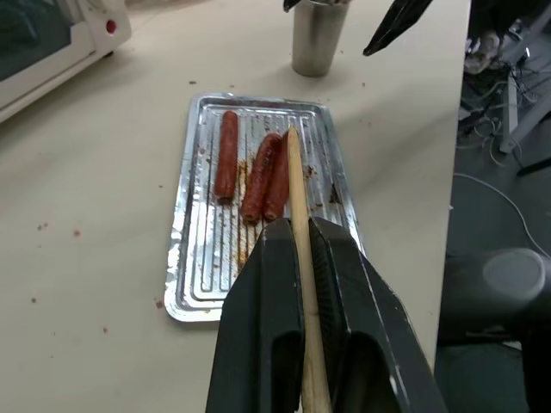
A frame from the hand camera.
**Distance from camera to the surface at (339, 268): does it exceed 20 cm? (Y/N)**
N

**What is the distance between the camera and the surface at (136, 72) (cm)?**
Looks like 38.3 cm.

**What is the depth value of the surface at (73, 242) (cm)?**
That's 25.1 cm.

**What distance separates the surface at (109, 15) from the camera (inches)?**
The surface at (109, 15) sits about 13.2 in away.

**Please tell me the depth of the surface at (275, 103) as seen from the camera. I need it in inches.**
The depth is 13.5 in.

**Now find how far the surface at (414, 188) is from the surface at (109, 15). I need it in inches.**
approx 13.4 in

